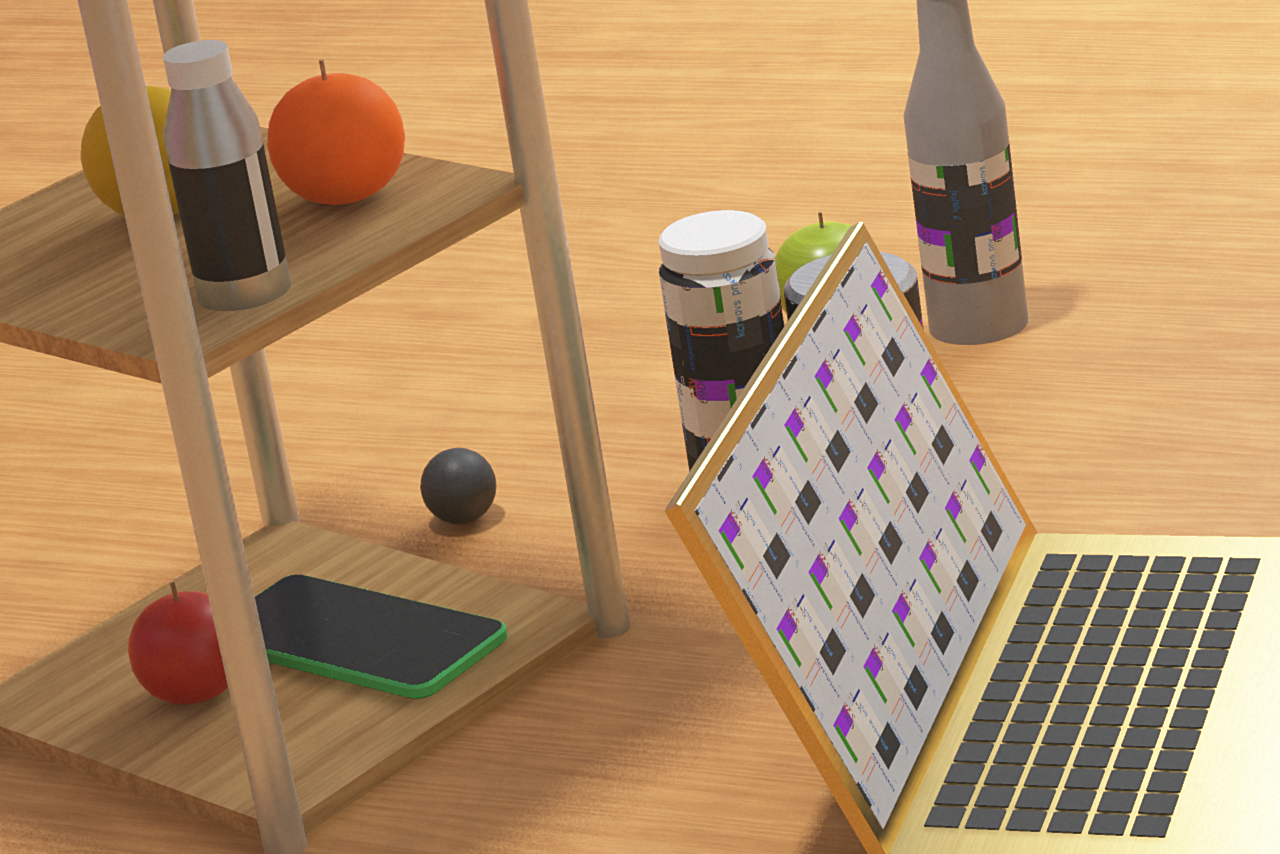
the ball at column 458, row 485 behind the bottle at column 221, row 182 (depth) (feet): 1
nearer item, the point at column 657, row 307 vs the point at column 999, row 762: point at column 999, row 762
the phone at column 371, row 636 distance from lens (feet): 6
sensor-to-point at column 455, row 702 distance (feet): 6
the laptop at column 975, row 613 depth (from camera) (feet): 6
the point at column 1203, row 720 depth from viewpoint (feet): 6
